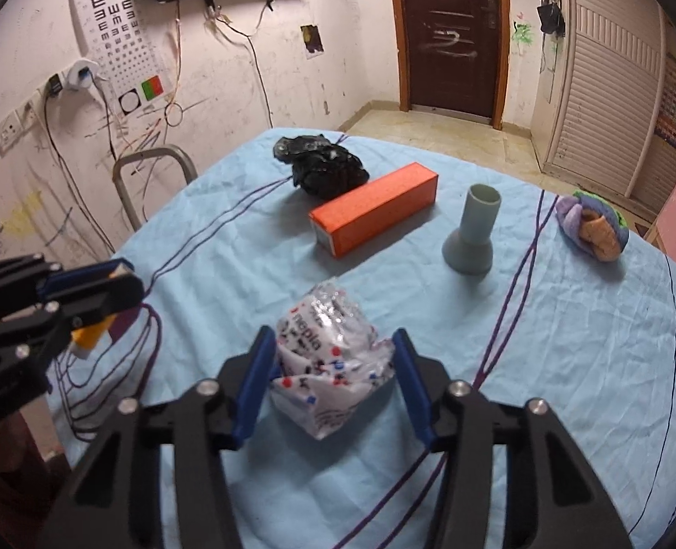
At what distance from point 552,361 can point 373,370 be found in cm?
10.2

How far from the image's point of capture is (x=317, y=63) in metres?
1.359

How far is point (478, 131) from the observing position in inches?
71.07

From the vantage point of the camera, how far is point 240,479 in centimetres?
9.5

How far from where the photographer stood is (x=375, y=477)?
0.308 ft

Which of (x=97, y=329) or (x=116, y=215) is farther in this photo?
(x=116, y=215)

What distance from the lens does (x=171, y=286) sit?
170 mm

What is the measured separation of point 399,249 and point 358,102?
232.1cm

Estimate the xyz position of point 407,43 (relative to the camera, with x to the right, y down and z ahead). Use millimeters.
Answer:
(574, -1851, 1626)

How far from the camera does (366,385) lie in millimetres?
97

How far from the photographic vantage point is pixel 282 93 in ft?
3.932

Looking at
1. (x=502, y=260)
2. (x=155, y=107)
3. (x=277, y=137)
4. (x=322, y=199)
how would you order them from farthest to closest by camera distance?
(x=155, y=107) > (x=277, y=137) > (x=322, y=199) > (x=502, y=260)

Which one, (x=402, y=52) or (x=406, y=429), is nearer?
(x=406, y=429)

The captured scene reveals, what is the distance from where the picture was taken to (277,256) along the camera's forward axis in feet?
0.582

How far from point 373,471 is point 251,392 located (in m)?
0.064

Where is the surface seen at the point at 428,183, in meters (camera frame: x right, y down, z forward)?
(0.061, -0.061, 0.175)

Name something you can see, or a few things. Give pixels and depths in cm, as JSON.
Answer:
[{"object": "crumpled white tissue packet", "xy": [328, 360], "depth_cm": 10.2}]

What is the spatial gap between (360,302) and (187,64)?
3.553 feet
